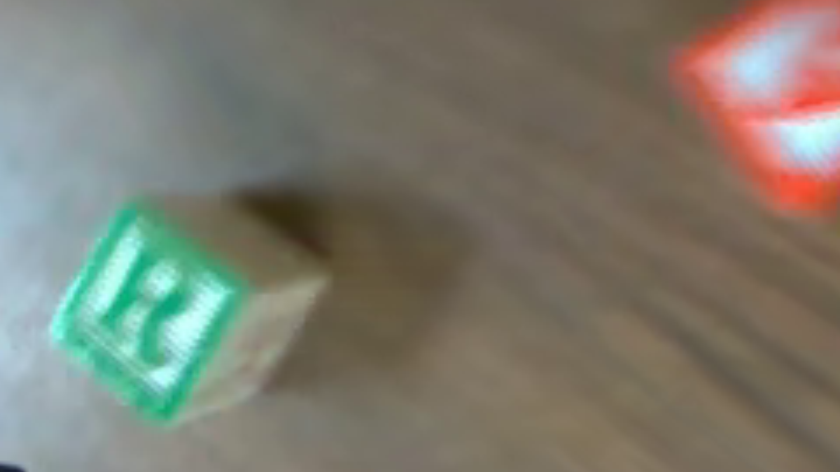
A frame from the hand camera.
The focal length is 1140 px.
**Question:** Does the width of the wooden cube located at (x=194, y=291) exceed 9 cm? Answer yes or no.
**Answer:** No.

**Question:** Does the wooden cube located at (x=194, y=291) have to move left or right to be centred horizontally in the picture?
**Answer:** right

